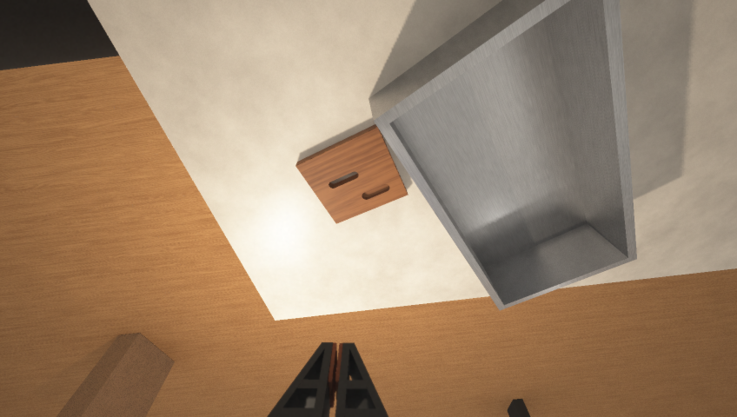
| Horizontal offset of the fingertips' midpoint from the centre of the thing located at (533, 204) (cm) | 18.0 |
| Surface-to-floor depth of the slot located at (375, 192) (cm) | 0.5 |
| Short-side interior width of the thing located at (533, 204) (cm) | 14.7 |
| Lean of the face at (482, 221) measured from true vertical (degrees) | 90 |
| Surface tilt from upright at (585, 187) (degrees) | 0 |
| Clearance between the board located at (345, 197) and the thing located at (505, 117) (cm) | 0.6 |
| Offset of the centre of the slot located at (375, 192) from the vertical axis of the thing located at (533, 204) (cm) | 14.9 |
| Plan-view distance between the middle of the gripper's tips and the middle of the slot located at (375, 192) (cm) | 5.7 |
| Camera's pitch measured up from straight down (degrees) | 35 |
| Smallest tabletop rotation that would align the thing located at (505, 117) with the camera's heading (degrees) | 30 |
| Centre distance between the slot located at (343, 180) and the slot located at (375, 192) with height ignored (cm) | 4.0 |
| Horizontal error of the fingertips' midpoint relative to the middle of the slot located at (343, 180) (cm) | 3.2 |
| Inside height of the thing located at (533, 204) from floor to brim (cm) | 6.4 |
